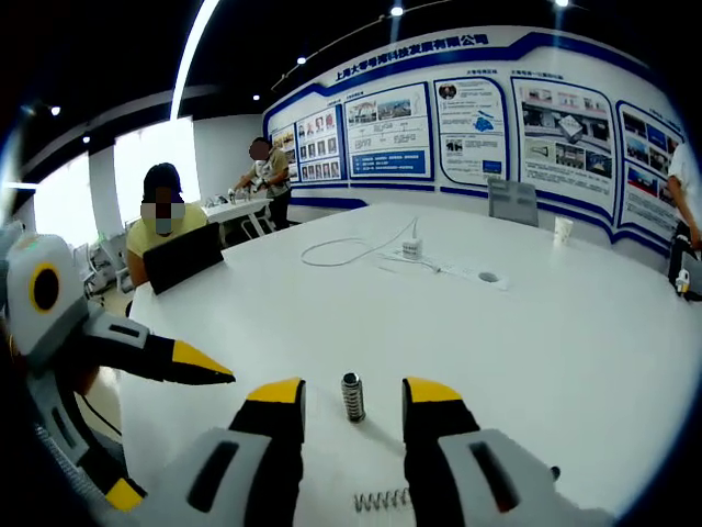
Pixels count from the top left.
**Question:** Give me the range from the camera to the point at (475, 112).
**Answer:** approximately 147.2 centimetres

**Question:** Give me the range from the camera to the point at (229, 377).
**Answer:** approximately 13.1 centimetres

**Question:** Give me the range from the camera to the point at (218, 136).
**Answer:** approximately 334.1 centimetres

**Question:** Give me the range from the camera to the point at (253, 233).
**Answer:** approximately 217.9 centimetres

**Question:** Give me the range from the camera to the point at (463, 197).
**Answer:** approximately 194.3 centimetres

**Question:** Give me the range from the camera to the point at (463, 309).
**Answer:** approximately 30.8 centimetres

